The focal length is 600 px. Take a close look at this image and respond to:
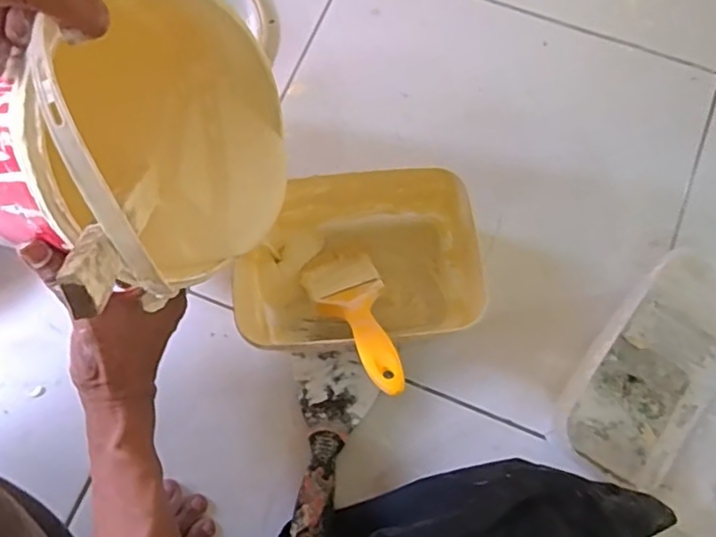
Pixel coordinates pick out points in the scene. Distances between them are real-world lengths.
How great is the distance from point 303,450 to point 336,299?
0.14 m

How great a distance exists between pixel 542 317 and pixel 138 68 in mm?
390

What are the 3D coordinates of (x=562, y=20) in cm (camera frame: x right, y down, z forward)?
(21.2, -25.7, 62.3)

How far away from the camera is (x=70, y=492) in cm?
50.9

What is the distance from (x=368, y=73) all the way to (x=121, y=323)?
36.7cm

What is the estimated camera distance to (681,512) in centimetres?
47.1

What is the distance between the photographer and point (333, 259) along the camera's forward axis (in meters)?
0.54

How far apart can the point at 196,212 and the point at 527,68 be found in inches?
15.31

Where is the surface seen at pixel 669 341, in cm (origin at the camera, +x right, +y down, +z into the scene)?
(27.6, 6.5, 53.4)

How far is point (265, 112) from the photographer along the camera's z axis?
0.41 meters

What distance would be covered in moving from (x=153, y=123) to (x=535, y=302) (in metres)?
0.35

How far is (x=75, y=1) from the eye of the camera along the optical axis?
25.9 centimetres

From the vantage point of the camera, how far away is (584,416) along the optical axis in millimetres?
517

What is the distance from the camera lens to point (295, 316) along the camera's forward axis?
0.55 metres

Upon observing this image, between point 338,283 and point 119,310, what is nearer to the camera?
point 119,310

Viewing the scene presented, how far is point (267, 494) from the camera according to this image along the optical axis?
0.51 metres

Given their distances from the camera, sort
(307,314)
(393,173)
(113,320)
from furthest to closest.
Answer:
(307,314) > (393,173) > (113,320)

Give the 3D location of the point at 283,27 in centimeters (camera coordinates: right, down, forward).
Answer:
(-7.9, -25.7, 63.9)

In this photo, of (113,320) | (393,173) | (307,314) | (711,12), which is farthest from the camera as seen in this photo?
(711,12)

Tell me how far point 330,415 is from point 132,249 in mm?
271

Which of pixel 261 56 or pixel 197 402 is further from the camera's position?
pixel 197 402

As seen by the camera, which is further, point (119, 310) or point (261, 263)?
point (261, 263)

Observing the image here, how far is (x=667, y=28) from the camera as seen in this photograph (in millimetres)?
607
